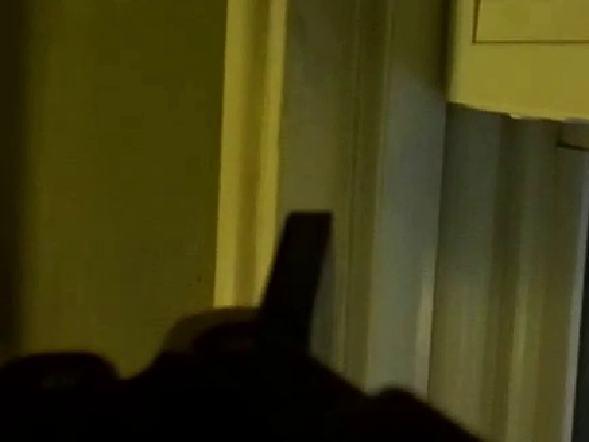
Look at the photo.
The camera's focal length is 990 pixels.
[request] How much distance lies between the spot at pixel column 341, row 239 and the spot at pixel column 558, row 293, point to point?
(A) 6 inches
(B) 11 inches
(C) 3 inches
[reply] C
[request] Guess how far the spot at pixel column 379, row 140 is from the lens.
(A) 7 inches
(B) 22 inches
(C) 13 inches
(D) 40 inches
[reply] C
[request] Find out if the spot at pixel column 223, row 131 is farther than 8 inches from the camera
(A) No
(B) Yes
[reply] B
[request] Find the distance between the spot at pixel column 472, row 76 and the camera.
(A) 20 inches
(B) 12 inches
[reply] B
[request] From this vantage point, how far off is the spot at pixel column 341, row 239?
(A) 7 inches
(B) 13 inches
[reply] B
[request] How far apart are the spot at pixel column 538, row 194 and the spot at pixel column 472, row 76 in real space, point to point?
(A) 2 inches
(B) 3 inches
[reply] A
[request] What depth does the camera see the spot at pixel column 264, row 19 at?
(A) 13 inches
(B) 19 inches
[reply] A
